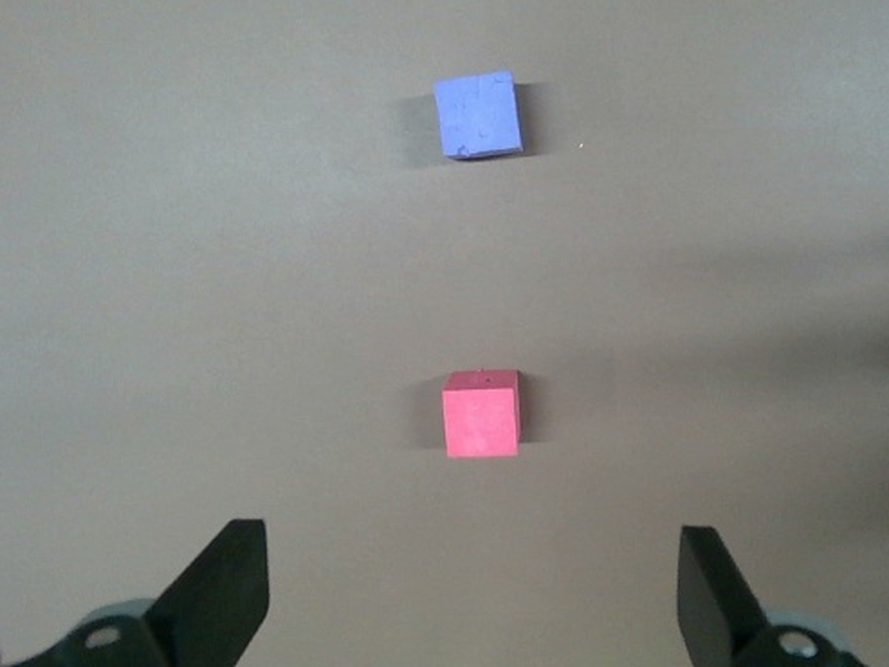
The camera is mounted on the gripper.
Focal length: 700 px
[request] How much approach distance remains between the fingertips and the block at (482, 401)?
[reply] 41.4 centimeters.
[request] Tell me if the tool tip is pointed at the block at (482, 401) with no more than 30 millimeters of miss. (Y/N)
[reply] N.
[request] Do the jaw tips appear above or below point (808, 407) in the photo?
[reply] Below.
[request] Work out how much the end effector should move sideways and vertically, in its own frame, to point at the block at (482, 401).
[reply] 2.0 centimeters to the left, then 5.7 centimeters down.
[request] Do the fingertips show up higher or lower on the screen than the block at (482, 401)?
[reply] Lower.
